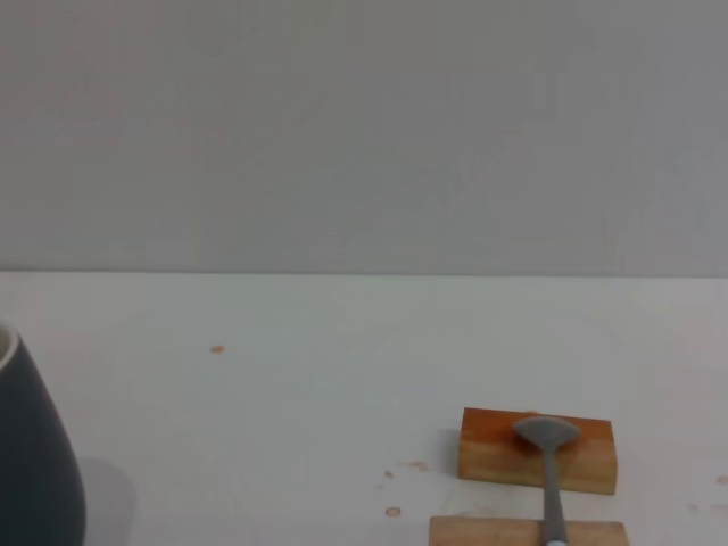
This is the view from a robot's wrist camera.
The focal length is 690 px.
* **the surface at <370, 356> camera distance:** 15.0 in
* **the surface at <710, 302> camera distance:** 16.9 in
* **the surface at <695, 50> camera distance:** 15.4 in
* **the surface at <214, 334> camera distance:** 16.2 in
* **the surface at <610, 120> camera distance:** 16.3 in
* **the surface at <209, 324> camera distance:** 16.7 in
